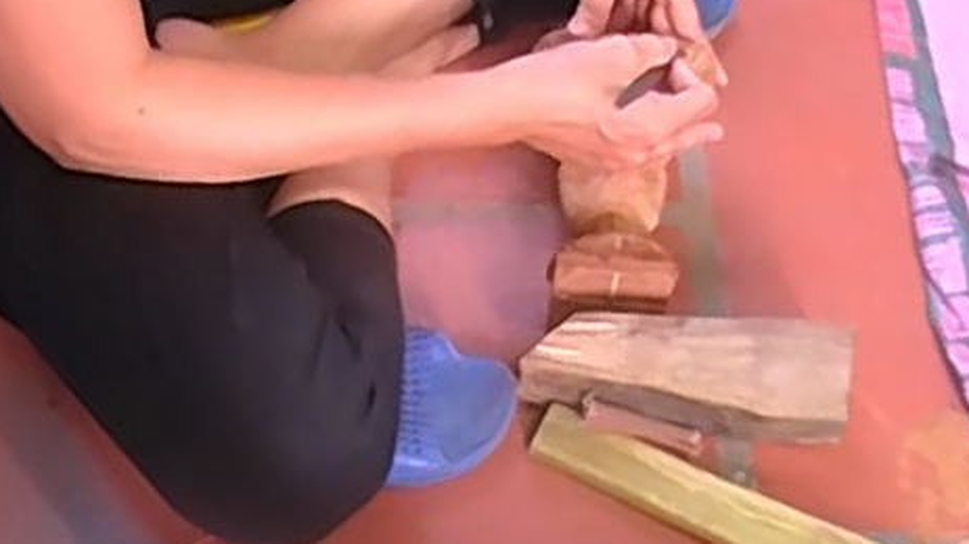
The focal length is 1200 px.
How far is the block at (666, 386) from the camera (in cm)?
72.8
